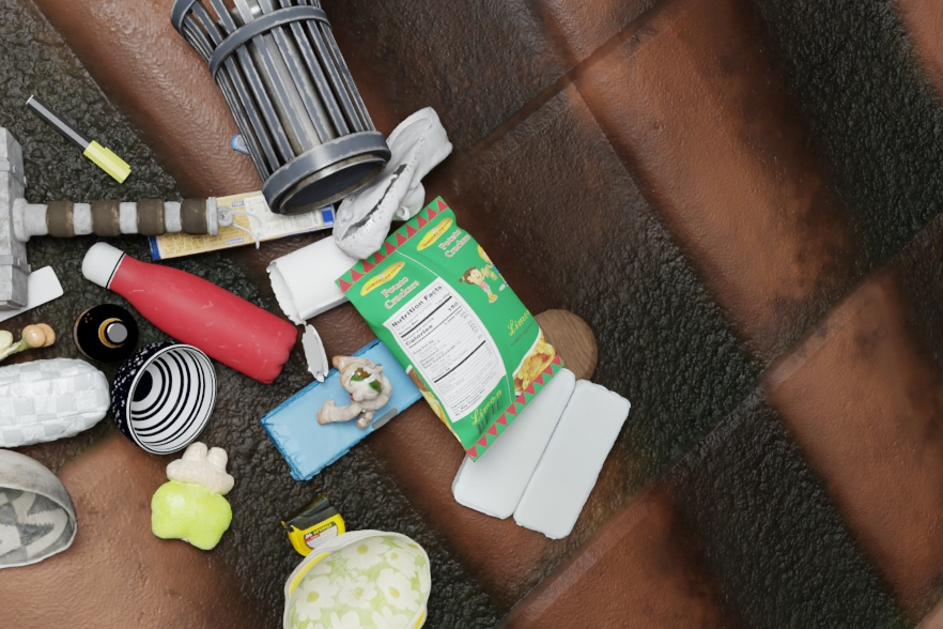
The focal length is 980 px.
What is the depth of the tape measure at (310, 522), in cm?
114.6
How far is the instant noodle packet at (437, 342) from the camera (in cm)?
112.1
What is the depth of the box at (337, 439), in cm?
114.9
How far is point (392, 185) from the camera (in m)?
1.063
